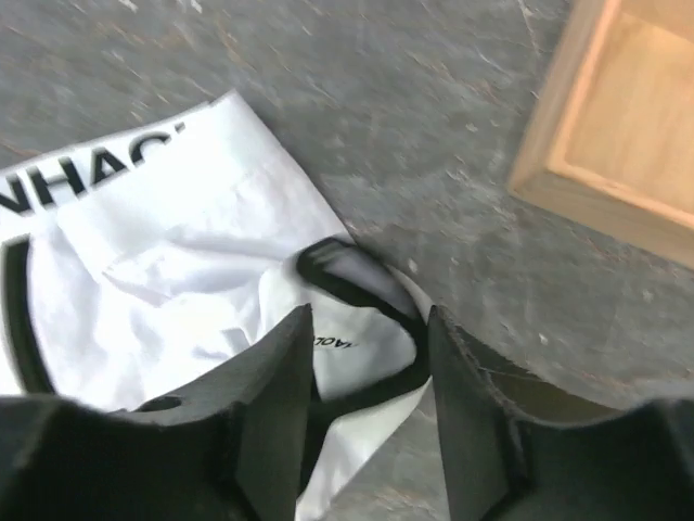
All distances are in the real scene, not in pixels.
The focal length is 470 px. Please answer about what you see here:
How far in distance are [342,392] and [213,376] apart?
0.114 meters

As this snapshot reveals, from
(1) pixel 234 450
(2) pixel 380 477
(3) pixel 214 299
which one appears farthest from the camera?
(2) pixel 380 477

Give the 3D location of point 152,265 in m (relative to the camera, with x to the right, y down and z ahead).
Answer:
(-0.078, 0.002, 0.194)

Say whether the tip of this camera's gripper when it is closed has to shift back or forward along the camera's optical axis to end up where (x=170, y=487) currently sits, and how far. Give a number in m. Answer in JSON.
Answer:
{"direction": "back", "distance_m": 0.098}

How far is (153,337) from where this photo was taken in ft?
0.644

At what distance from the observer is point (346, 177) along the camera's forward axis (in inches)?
8.92

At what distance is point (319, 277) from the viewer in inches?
7.75

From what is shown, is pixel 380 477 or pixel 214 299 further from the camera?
pixel 380 477

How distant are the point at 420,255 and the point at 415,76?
0.089m

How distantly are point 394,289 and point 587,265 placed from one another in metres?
0.099

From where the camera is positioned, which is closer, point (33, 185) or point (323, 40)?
point (33, 185)

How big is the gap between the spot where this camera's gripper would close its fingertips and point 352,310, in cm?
5.1

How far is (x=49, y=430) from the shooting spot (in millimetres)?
34

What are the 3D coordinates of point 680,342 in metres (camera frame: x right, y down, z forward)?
(0.165, 0.041, 0.220)

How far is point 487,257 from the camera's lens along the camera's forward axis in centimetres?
22.4

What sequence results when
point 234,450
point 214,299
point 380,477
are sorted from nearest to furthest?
point 234,450 → point 214,299 → point 380,477

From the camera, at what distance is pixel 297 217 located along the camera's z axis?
20.9 centimetres

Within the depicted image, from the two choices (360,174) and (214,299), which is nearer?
(214,299)

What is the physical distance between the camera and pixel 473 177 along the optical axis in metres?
0.227

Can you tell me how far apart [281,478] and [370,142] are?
171mm

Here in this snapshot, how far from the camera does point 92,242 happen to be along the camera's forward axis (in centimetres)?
19.7

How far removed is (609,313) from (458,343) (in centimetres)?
15.5

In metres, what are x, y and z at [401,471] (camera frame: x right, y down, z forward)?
(0.026, 0.098, 0.216)

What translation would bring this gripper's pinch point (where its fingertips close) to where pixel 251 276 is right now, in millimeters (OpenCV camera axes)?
(-47, -11, 47)

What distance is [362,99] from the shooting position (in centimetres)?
22.9

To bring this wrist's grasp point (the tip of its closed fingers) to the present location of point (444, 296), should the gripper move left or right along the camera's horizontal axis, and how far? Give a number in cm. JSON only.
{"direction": "right", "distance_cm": 3.9}

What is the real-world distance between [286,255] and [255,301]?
0.077 feet
